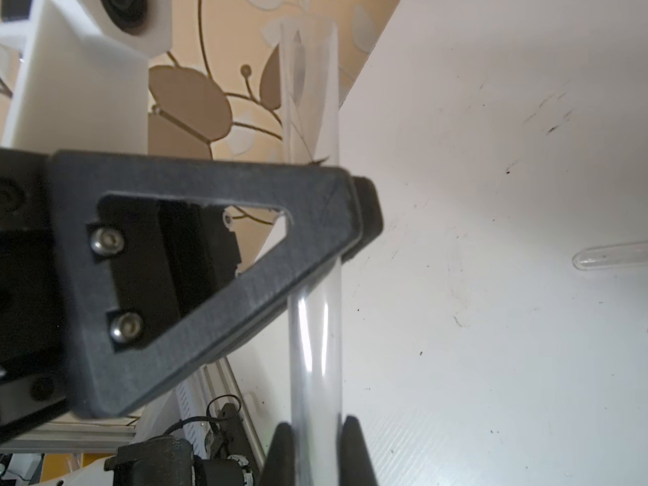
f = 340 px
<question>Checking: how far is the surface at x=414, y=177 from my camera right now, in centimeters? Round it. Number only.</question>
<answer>38</answer>
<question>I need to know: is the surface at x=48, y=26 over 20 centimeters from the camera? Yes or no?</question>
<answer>no</answer>
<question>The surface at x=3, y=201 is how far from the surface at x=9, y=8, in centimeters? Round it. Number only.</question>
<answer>9</answer>
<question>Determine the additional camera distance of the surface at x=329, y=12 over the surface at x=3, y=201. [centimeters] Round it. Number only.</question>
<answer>46</answer>
